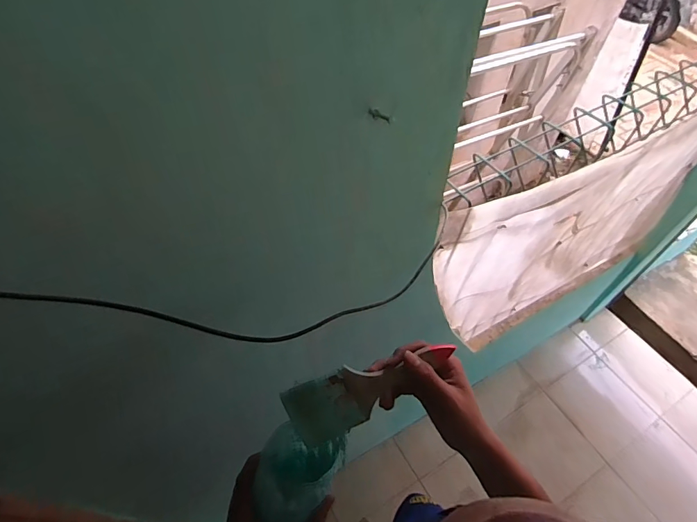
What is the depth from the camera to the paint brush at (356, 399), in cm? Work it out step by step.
Edges: (290, 422), (456, 347)
Real span parallel to the image plane ≈ 19.7 cm
Apparent span = sqrt((456 - 290)^2 + (422 - 347)^2) = 182 px
Focal length ≈ 410 px
Depth = focal length * real span / apparent span = 410 * 19.7 / 182 = 44.4 cm
